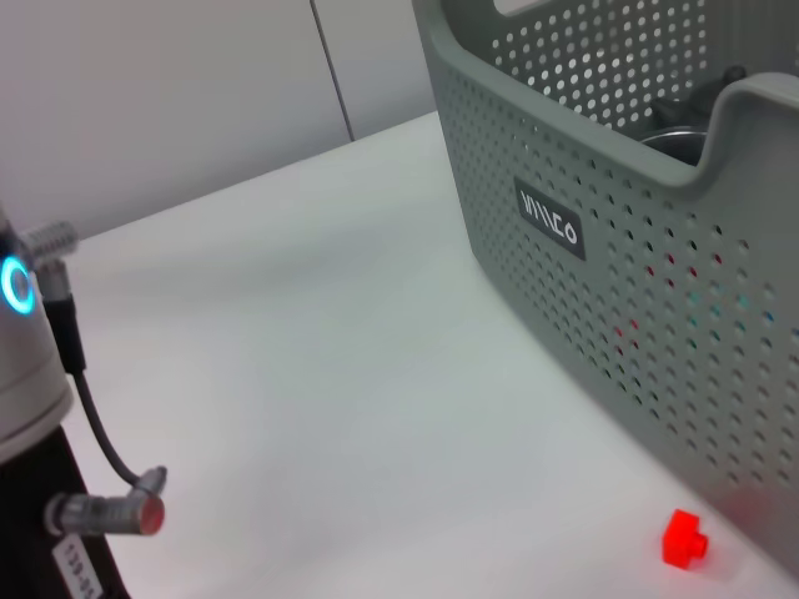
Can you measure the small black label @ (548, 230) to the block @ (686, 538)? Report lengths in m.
About 0.132 m.
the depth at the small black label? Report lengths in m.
About 0.321 m.
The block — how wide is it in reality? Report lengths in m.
About 0.016 m.
